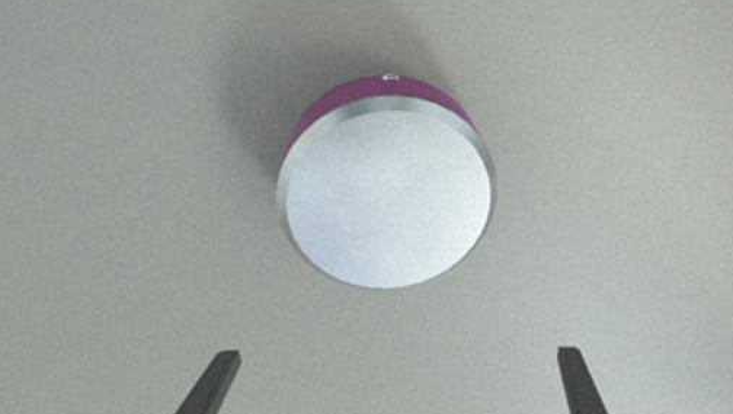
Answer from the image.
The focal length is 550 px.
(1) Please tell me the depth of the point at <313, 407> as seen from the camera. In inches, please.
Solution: 12.2
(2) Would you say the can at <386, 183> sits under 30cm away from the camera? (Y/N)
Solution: Y
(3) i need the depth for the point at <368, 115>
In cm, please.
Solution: 19.1
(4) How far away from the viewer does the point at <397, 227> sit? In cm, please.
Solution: 21.4
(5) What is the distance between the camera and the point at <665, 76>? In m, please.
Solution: 0.222
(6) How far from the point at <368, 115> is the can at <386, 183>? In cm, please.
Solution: 2.8
